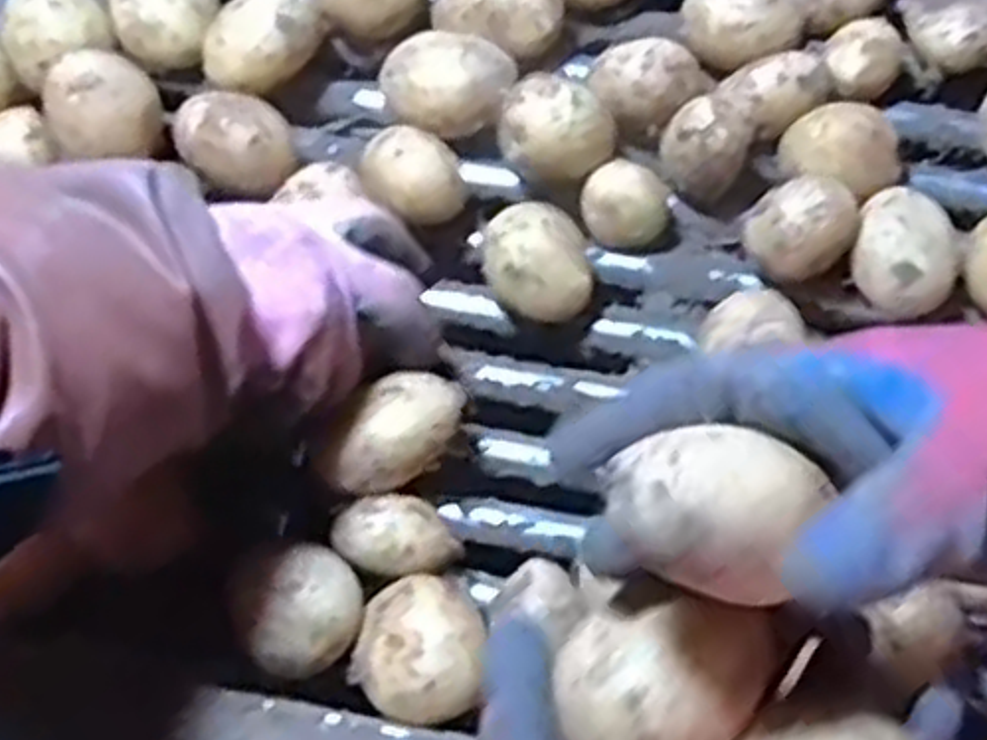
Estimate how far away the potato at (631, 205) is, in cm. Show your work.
Opposite edges: (625, 158), (625, 252)
Physical span ≈ 4.1 cm
Span in pixels = 252 - 158 = 94 px
Focal length ≈ 1250 px
Distance = focal length * physical span / span in pixels = 1250 * 4.1 / 94 = 54.5 cm
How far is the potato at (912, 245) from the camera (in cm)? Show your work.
Opposite edges: (903, 185), (903, 321)
Physical span ≈ 5.7 cm
Span in pixels = 321 - 185 = 136 px
Distance = focal length * physical span / span in pixels = 1250 * 5.7 / 136 = 52.4 cm
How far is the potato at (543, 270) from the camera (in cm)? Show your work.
Opposite edges: (537, 202), (537, 324)
Physical span ≈ 5.2 cm
Span in pixels = 324 - 202 = 122 px
Distance = focal length * physical span / span in pixels = 1250 * 5.2 / 122 = 53.3 cm
